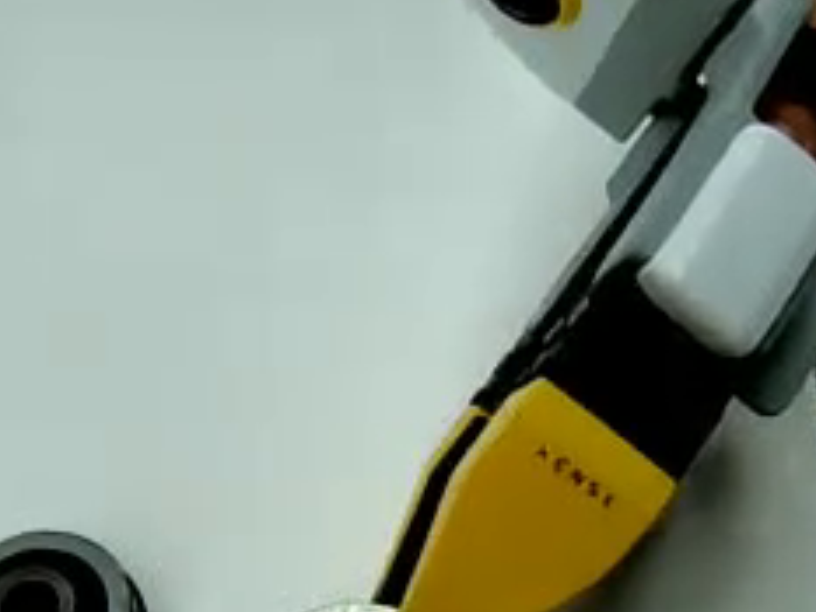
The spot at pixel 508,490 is 0.056 m above the table.
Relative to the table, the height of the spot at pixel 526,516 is 0.054 m.
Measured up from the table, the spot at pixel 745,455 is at 0.000 m.
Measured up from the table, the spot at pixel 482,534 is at 0.050 m.
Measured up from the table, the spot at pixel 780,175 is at 0.100 m.
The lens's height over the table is 0.146 m.
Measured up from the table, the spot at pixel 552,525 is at 0.053 m.
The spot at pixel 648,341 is 0.075 m above the table.
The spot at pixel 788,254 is 0.091 m above the table.
